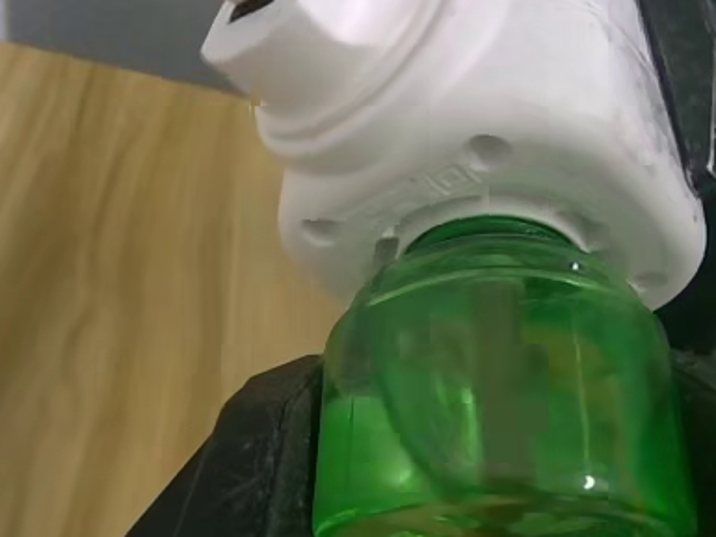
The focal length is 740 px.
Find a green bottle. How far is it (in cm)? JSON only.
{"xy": [501, 439], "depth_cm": 6.9}
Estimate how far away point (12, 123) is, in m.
0.440
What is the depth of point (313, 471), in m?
0.080
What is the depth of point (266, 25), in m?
0.074
